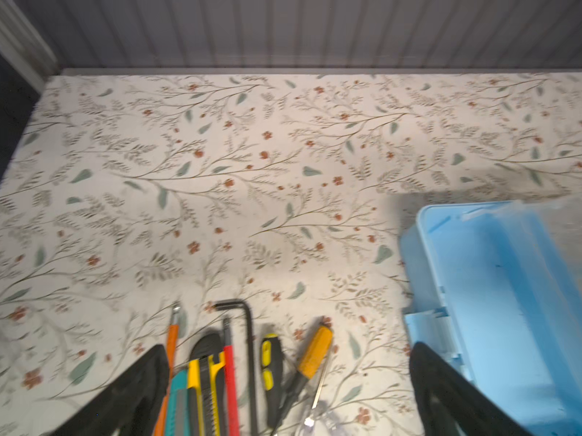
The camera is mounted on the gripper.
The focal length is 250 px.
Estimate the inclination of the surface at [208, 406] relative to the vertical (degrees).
77°.

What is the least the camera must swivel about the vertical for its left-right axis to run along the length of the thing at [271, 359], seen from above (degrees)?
89°.

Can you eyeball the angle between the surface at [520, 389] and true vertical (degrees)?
88°.

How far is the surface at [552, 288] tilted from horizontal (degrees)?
87°.

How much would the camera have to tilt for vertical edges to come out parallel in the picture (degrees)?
65°.

